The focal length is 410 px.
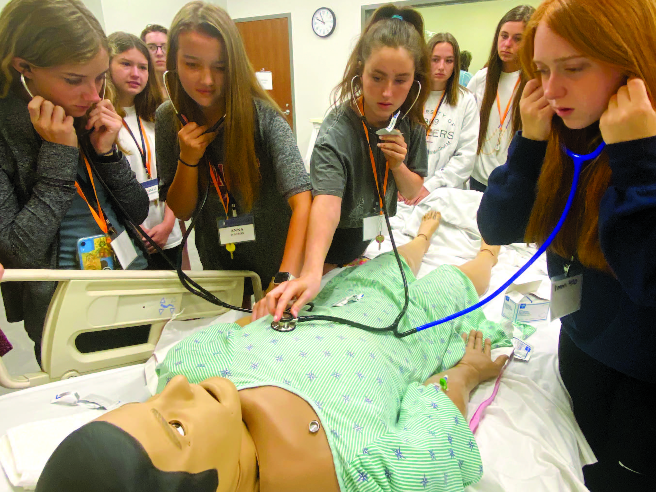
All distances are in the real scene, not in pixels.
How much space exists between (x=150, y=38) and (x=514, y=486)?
113 inches

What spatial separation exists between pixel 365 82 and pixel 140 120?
1.37m

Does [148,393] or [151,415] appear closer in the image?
[151,415]

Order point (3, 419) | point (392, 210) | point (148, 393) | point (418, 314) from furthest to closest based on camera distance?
point (392, 210), point (418, 314), point (148, 393), point (3, 419)

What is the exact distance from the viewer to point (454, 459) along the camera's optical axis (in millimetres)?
891

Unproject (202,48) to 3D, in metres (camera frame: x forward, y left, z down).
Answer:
(1.26, 0.38, -0.60)

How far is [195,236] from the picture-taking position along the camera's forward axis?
5.67 feet

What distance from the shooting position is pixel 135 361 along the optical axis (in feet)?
4.59

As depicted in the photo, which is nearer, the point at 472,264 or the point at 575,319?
the point at 575,319

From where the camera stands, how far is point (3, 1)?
371 cm

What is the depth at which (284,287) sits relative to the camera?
3.89ft

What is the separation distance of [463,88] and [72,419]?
2.94 meters

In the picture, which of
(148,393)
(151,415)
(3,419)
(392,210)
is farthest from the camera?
(392,210)

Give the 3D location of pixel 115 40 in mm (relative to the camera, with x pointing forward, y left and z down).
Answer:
(2070, 1065, -1028)

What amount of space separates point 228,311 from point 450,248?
130 cm

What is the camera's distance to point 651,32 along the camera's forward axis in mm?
727

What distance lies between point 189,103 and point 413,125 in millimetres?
848

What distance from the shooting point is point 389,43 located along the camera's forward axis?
1.35m

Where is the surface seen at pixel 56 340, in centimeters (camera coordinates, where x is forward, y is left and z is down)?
(118, 79, 28)

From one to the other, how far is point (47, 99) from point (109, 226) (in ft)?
1.35

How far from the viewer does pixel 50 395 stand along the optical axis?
1146 millimetres

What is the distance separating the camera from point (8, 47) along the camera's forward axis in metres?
1.09

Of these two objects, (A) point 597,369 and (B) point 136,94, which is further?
(B) point 136,94
